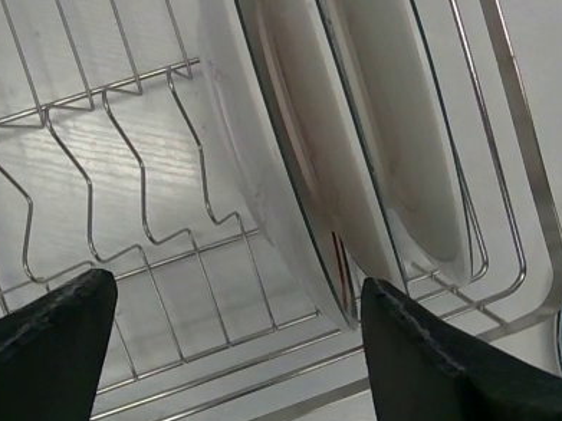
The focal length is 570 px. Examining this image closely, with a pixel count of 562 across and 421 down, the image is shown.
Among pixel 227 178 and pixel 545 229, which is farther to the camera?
pixel 545 229

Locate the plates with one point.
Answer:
(387, 132)

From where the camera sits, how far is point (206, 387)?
0.36 meters

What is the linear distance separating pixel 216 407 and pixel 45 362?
0.934ft

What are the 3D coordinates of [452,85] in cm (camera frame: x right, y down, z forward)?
(11.5, -8.4, 38.6)

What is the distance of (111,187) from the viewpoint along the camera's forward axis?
35.1 centimetres

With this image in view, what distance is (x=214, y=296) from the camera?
362 millimetres

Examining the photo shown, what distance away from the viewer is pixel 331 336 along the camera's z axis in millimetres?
377

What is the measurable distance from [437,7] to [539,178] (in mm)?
137

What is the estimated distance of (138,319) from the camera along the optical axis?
0.36m

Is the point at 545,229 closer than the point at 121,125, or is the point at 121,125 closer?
the point at 121,125

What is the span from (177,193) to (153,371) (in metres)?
0.12

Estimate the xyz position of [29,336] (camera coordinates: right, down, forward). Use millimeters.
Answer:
(-44, 22, 95)

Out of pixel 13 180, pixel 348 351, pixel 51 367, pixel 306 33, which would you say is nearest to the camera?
pixel 51 367

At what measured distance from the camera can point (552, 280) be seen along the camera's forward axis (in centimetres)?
40.1

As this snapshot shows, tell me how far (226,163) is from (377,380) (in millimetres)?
253

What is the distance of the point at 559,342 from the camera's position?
39.5cm

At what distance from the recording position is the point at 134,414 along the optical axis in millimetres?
357
